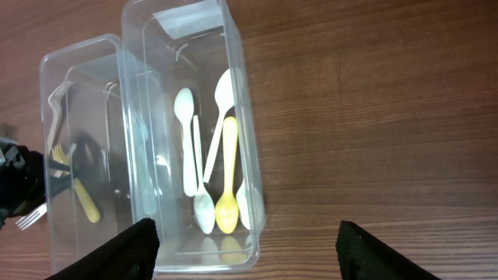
Lining the jaws up with the container seen at (177,51) requires a translation of 111 millimeters to the left and 32 millimeters up.
The hand is nearer to either the white spoon seen at (184,101) or the yellow spoon seen at (227,208), and that one is the yellow spoon.
I need to move sideways to line up with the white plastic fork seen at (56,96), and the move is 269 millimeters to the left.
The sideways correction needed to align the end effector with the outermost spoon seen at (203,201) is 62 millimeters to the left.
The approach-axis offset between the TCP and the outermost spoon seen at (203,201) is 215 millimeters.
The approach depth from the fingertips to the container seen at (177,51) is about 343 millimeters.
